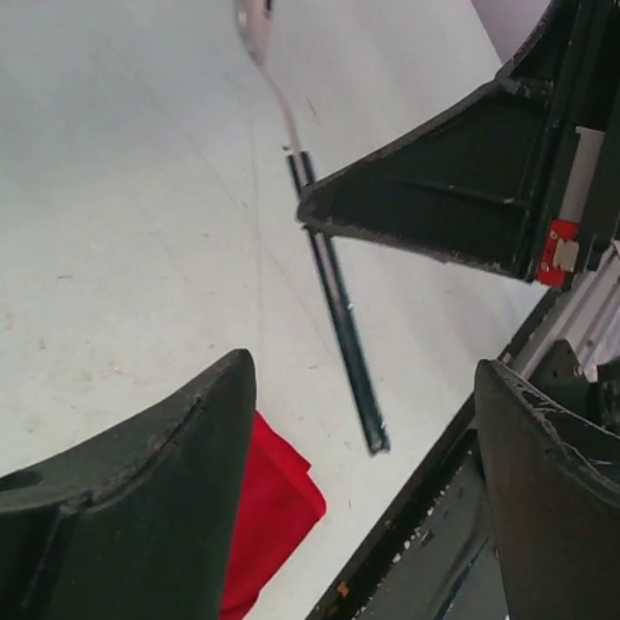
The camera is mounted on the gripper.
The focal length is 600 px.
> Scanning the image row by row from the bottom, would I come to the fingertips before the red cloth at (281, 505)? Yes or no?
No.
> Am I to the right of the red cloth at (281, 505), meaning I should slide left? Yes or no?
yes
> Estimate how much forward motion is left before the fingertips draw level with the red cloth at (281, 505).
I'd say 4.9 cm.
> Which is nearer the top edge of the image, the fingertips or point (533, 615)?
The fingertips are nearer the top of the image than point (533, 615).
